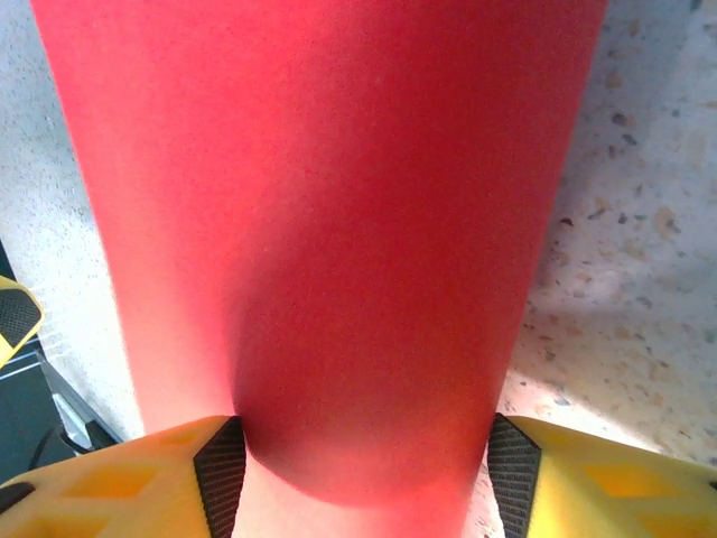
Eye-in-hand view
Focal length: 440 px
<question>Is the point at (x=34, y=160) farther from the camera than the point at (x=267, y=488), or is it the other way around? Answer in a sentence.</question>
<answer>It's the point at (x=34, y=160).</answer>
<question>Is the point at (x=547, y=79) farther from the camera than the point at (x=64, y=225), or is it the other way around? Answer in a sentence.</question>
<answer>It's the point at (x=64, y=225).</answer>
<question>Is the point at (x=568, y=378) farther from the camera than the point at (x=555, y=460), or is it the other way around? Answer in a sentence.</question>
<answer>It's the point at (x=568, y=378).</answer>
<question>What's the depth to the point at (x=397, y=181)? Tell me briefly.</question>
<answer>About 64 millimeters.</answer>
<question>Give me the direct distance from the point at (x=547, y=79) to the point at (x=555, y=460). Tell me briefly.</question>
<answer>~58 millimeters</answer>
